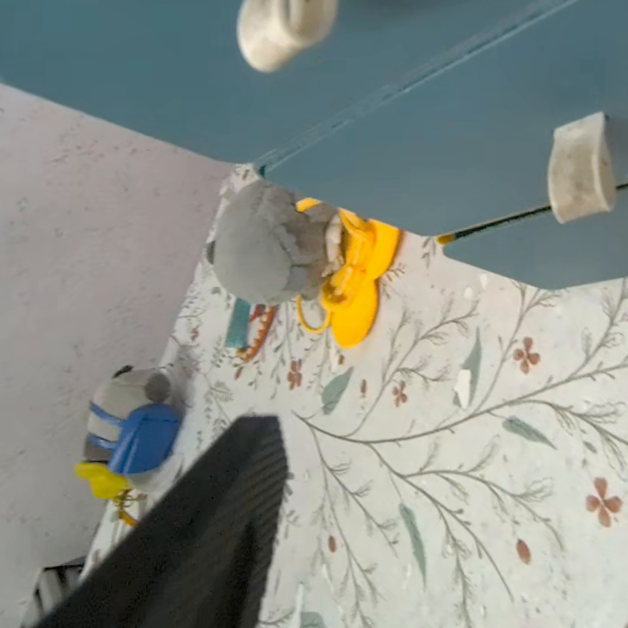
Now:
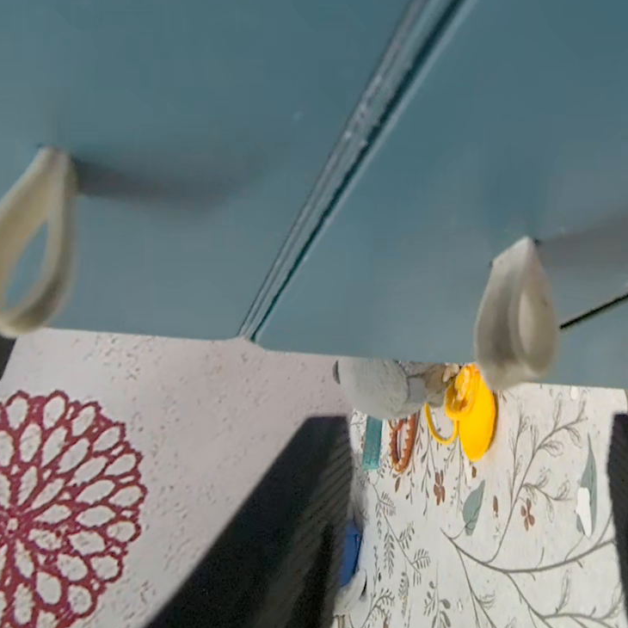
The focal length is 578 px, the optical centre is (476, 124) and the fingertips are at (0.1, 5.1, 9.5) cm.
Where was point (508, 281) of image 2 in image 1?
[582, 142]
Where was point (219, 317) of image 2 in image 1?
[257, 138]
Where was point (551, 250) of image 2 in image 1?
[610, 133]
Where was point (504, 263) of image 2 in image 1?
[574, 130]
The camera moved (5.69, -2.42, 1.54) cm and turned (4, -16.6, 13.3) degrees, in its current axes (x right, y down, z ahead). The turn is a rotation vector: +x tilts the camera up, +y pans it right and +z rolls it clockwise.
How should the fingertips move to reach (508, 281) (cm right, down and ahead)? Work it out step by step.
In image 1: (582, 142)
Lens distortion: small
Without the rotation = (582, 142) rotated by (-4, 16.6, -13.3) degrees = (776, 138)
Parallax in x = 776 - 508 = 268 px
Pixels from centre = 776 - 476 = 300 px
Depth = (focal length * move right - pixels from centre * move ahead) / parallax = (578 * 5.69 - 300 * 1.54) / 268 = (3288.82 - 462) / 268 = 2826.82 / 268 = 10.5 cm
Right of the camera ≈ 0.6 cm
Down from the camera ≈ 2.7 cm
Offset = (right, down, depth) - fingertips = (0.6, 2.7, 10.5) - (0.1, 5.1, 9.5) = (0.5, -2.4, 1.0) cm
Would closing now pinch that exact spot? no
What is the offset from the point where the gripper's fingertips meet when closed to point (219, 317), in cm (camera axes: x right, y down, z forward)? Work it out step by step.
In image 1: (257, 138)
Lens distortion: small
Without the rotation = (257, 138) rotated by (-4, 16.6, -13.3) degrees = (445, 205)
Parallax in x = 445 - 219 = 226 px
Pixels from centre = 445 - 476 = -31 px
Depth = (focal length * move right - pixels from centre * move ahead) / parallax = (578 * 5.69 - (-31) * 1.54) / 226 = (3288.82 - (-47.74)) / 226 = 3336.56 / 226 = 14.8 cm
Right of the camera ≈ -6.6 cm
Down from the camera ≈ 4.6 cm
Offset = (right, down, depth) - fingertips = (-6.6, 4.6, 14.8) - (0.1, 5.1, 9.5) = (-6.7, -0.5, 5.3) cm
Would closing now pinch that exact spot? no
